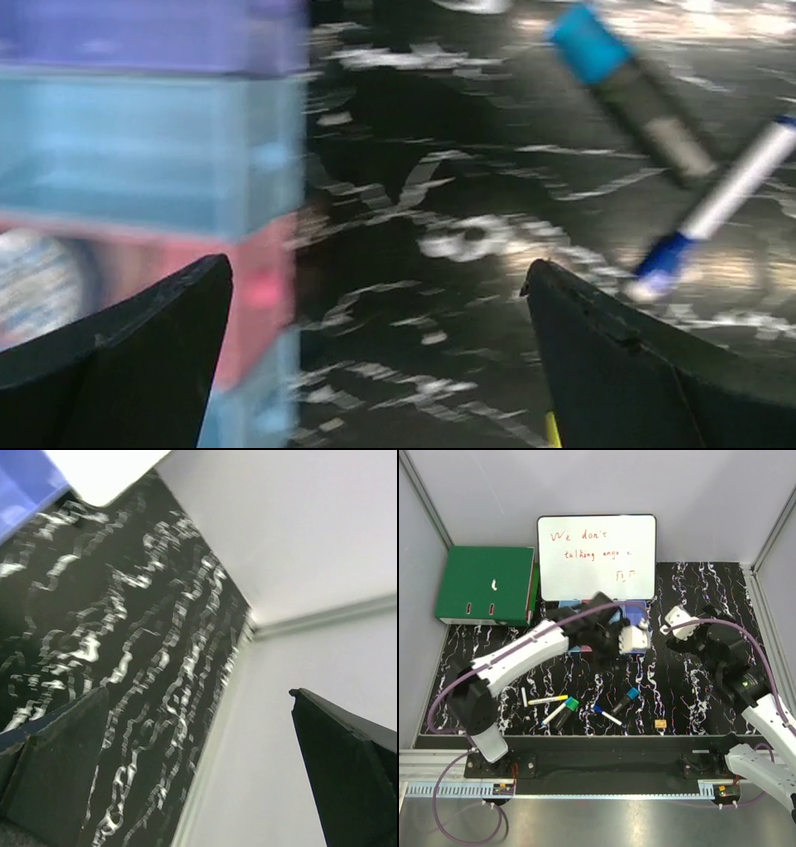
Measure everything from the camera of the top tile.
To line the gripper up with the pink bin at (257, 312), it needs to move 6.6 centimetres left.
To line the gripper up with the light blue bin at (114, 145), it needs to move 16.4 centimetres left.
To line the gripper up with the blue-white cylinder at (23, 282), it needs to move 18.5 centimetres left.
